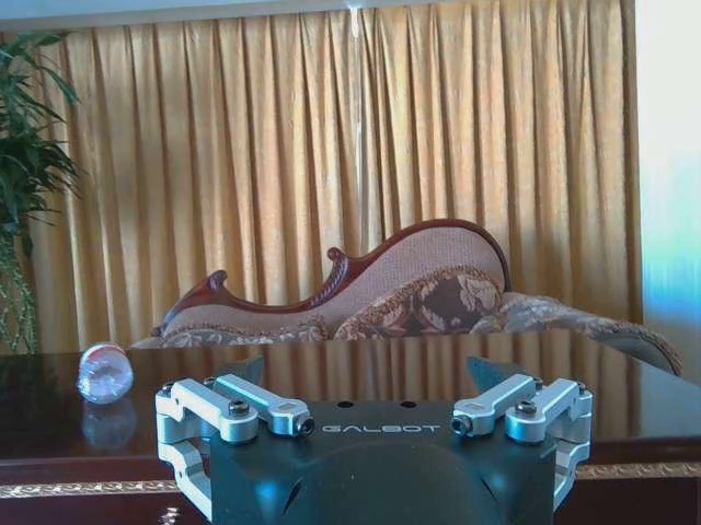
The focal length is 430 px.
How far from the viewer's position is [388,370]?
651 mm

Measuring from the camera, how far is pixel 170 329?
6.481ft

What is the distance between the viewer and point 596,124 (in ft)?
8.238

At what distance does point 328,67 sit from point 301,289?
4.305ft

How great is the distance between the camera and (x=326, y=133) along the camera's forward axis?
2.501 m

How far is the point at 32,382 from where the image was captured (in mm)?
692

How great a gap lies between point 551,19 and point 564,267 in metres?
1.456

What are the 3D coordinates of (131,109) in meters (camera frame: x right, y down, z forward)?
(-1.272, -0.927, 2.533)

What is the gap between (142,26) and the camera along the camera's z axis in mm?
2501

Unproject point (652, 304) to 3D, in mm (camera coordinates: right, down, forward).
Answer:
(1493, 193, 2067)

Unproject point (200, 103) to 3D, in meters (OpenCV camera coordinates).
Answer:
(-0.857, -0.962, 2.528)

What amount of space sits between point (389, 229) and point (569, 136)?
3.913 ft

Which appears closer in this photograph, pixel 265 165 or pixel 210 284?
pixel 210 284

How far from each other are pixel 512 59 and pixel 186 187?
6.794 ft

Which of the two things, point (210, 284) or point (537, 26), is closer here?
point (210, 284)

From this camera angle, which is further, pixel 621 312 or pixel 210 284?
pixel 621 312

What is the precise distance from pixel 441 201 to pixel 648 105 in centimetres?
108.9

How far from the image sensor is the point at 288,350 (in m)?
0.775

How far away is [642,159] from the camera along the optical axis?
6.817 ft

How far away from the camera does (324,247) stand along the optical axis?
2.541 meters

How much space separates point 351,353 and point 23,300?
1.980 m
